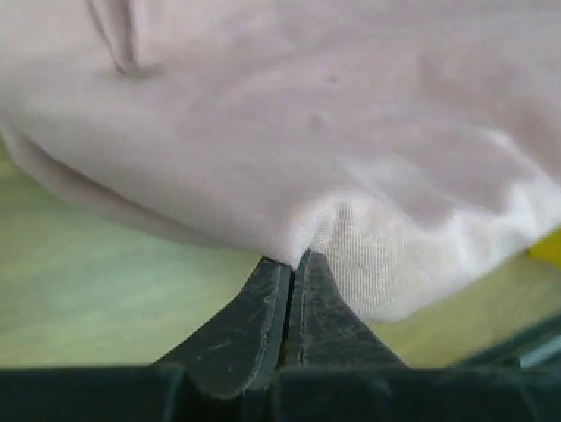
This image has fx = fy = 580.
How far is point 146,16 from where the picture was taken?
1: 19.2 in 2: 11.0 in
2
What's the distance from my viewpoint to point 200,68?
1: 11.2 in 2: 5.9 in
1
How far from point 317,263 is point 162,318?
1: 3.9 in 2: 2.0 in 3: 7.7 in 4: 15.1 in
3
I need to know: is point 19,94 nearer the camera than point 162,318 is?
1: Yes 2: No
1
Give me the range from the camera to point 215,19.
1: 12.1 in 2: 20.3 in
1
